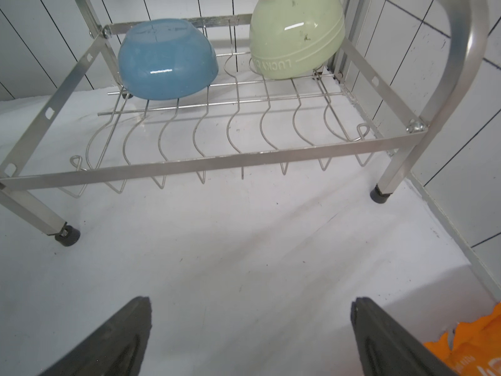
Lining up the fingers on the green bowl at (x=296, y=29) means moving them 4 cm right and 13 cm up.
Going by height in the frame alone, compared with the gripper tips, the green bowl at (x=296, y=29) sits higher.
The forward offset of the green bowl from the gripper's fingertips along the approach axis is 20 cm.
